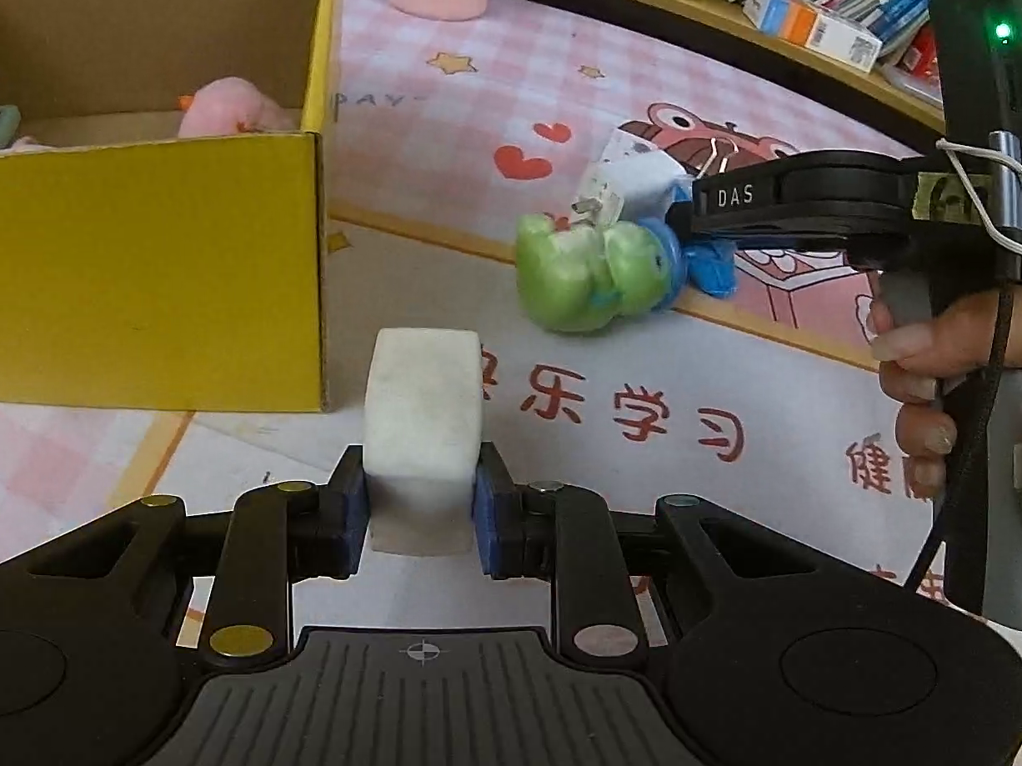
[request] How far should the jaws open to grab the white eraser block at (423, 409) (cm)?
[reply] about 2.6cm
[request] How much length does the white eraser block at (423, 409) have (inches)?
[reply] about 2.2in
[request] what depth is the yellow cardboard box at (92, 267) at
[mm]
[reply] about 157mm
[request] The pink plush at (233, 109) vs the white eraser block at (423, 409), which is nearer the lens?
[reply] the white eraser block
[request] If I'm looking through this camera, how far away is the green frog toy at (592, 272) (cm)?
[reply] about 23.9cm
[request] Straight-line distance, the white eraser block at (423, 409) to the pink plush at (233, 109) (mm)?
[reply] about 194mm
